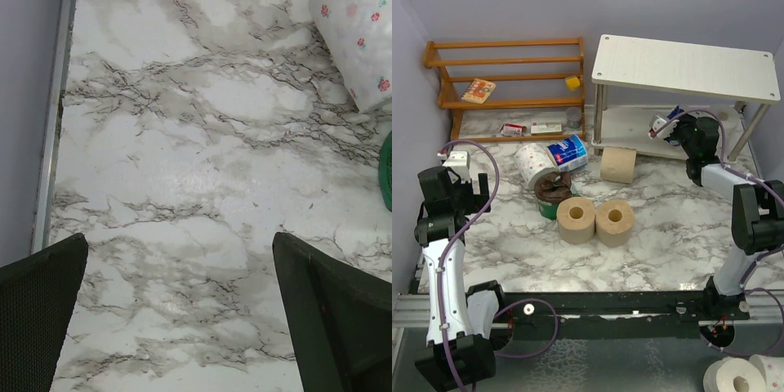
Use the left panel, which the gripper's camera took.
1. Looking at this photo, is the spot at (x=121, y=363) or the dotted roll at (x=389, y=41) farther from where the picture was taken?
The spot at (x=121, y=363)
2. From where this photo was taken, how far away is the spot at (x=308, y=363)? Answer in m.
Approximately 0.107 meters
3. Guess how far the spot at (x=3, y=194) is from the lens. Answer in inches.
Approximately 13.0 inches
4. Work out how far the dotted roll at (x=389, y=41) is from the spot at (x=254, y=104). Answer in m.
Approximately 0.128 meters
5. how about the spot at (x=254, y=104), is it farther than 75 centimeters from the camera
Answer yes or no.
No
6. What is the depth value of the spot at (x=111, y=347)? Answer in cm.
Approximately 33.2 centimeters
